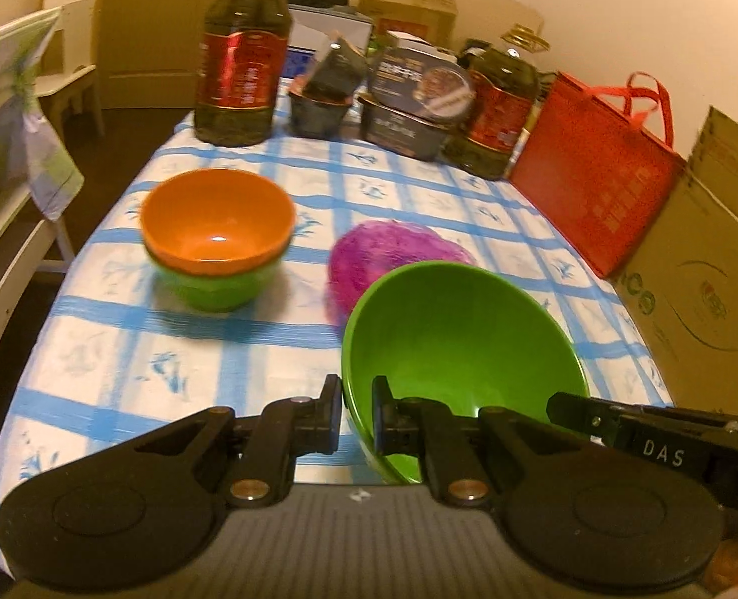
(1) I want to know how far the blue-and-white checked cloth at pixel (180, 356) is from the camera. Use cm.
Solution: 30.9 cm
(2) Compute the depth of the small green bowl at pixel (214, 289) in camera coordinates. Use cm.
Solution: 29.8 cm
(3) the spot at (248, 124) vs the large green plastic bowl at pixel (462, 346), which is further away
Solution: the spot at (248, 124)
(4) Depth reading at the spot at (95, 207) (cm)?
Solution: 104.5 cm
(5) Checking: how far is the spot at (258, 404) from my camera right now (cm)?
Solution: 30.3 cm
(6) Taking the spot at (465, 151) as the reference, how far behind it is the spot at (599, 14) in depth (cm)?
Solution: 40.0 cm
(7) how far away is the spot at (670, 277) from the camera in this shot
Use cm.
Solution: 47.3 cm
